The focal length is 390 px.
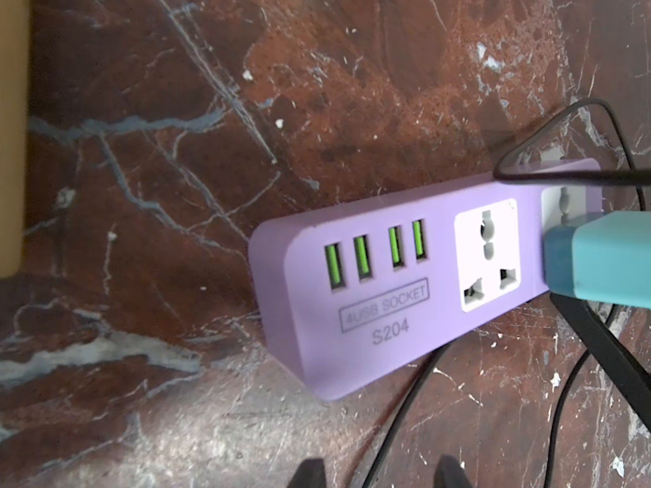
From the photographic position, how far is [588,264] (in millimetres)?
132

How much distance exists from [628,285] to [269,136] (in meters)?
0.132

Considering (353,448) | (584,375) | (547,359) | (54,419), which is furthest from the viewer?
(584,375)

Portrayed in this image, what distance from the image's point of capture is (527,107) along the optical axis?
18.4cm

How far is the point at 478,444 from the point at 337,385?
0.124m

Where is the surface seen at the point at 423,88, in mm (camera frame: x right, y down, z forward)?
(40, -58, 155)

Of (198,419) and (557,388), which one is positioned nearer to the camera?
(198,419)

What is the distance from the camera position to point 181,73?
11.7 cm

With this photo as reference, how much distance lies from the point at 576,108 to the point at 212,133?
19.5cm

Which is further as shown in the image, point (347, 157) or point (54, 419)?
point (347, 157)

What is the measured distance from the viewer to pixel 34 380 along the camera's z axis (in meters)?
0.108

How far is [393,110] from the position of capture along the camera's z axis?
0.488ft

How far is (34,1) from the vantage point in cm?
10.2

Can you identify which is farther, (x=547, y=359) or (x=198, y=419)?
(x=547, y=359)

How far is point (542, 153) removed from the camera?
193mm

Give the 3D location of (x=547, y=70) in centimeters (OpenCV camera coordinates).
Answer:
(11.5, -8.4, 18.9)

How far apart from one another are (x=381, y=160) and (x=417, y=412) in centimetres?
10.5

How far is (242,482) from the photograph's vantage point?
134 millimetres

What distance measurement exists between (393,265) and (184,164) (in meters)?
0.067

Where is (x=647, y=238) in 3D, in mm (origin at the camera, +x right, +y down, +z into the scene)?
(108, -2, 116)

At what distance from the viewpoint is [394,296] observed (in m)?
0.117

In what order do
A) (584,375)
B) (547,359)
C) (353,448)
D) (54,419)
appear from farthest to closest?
(584,375)
(547,359)
(353,448)
(54,419)

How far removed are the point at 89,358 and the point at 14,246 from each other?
3.8cm
